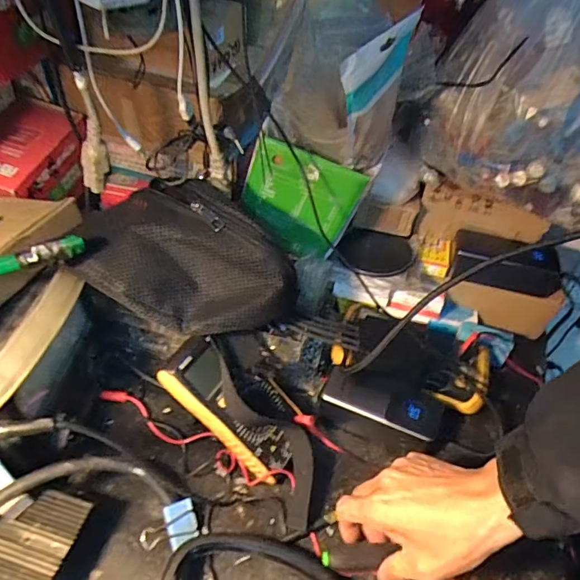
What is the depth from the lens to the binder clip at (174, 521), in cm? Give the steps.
Edges: (142, 547), (195, 512)
Actual span across the view ≈ 6.0 cm
Apparent span = √((195 − 142)² + (547 − 512)²) = 64 px
Focal length ≈ 450 px
Distance = focal length × actual span / apparent span = 450 × 6.0 / 64 = 42.2 cm
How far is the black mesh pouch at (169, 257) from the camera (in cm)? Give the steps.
Edges: (108, 208), (281, 318)
Actual span across the view ≈ 19.9 cm
Apparent span = √((281 − 108)² + (318 − 208)²) = 205 px
Distance = focal length × actual span / apparent span = 450 × 19.9 / 205 = 43.7 cm
